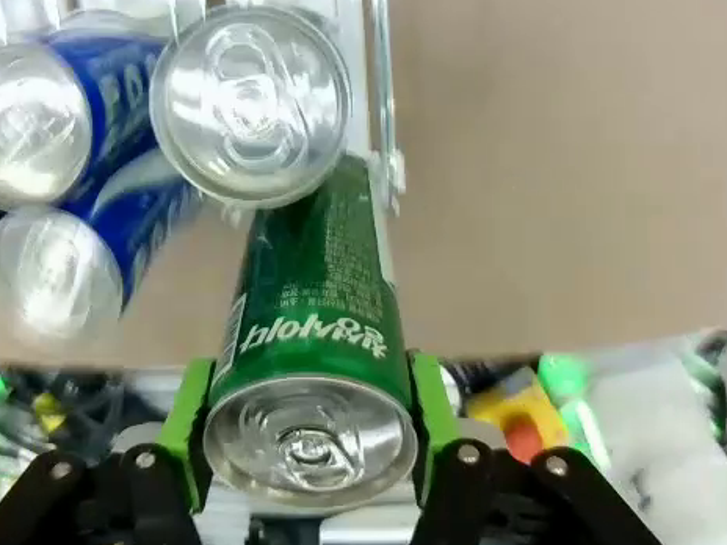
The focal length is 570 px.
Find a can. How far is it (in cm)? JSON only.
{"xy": [309, 426], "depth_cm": 11.3}
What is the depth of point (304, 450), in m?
0.115
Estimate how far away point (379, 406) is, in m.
0.112
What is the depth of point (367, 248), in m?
0.164
